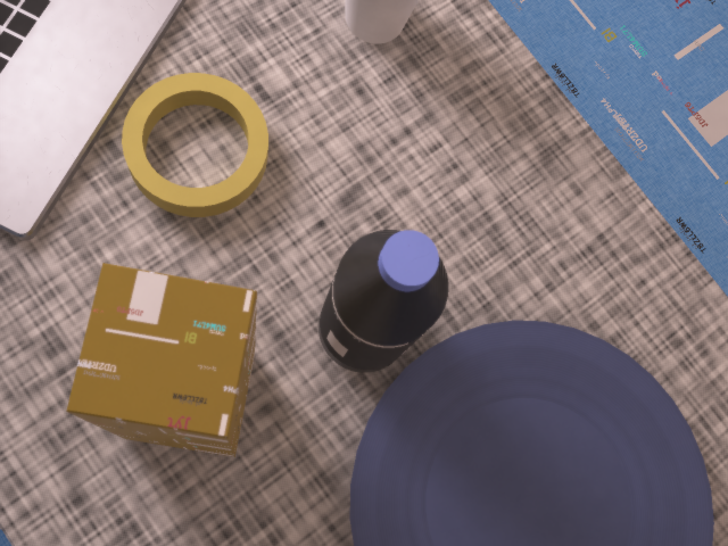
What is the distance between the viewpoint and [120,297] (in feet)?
1.351

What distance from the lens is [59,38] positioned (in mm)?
639

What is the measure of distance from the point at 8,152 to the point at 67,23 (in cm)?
11.1

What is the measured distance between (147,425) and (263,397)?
20.0 cm

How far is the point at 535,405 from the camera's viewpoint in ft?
2.043

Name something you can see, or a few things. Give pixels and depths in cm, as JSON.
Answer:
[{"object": "bottle", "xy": [382, 299], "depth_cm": 46.7}, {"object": "box", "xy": [166, 360], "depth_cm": 40.7}]

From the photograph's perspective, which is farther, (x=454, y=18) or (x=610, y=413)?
(x=454, y=18)

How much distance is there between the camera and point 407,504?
0.589 meters

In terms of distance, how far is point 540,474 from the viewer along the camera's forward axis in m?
0.610

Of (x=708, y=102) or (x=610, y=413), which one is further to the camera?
(x=708, y=102)

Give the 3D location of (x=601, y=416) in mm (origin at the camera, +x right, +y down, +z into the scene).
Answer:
(173, 105, 624)

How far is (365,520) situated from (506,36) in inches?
15.70

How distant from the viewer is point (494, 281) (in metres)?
0.647

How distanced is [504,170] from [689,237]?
2.826 feet

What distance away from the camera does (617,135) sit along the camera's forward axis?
1448mm

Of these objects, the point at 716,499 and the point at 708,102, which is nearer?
the point at 716,499

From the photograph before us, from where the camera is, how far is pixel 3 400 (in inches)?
22.84

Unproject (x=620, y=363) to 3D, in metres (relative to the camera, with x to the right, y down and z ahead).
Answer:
(0.188, 0.066, 0.626)
